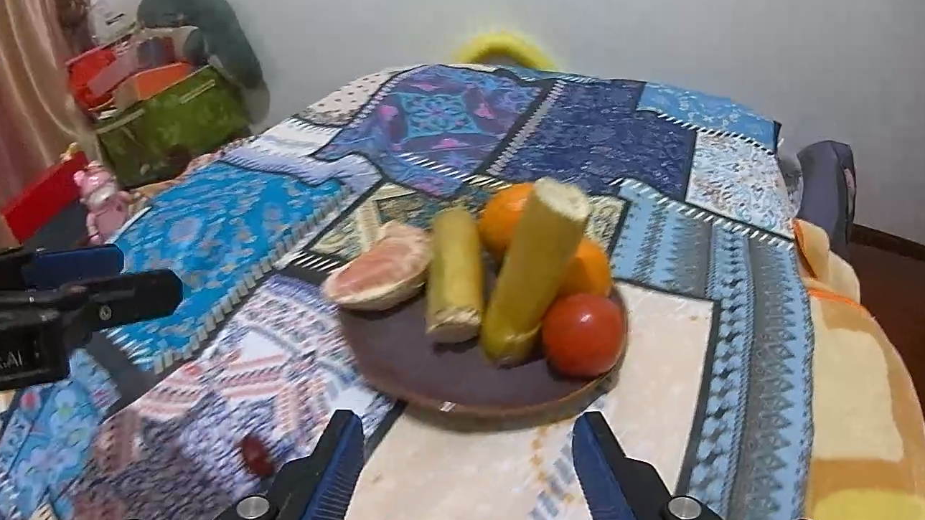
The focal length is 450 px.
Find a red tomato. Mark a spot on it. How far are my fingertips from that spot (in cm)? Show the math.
Where the fingertips would meet: at (468, 436), depth ≈ 12.9 cm
Red tomato: at (583, 328), depth ≈ 23.2 cm
Forward = object depth − fingertip depth = 23.2 − 12.9 = 10.3 cm
Right of the fingertips ≈ 6.3 cm
Down from the fingertips ≈ -2.9 cm
Straight-line distance = √(forward² + right² + down²) = √(10.3² + 6.3² + (-2.9)²) = 12.4 cm
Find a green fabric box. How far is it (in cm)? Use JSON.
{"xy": [200, 112], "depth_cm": 122.8}
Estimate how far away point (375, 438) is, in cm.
24.5
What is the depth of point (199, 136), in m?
1.257
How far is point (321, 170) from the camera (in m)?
0.455
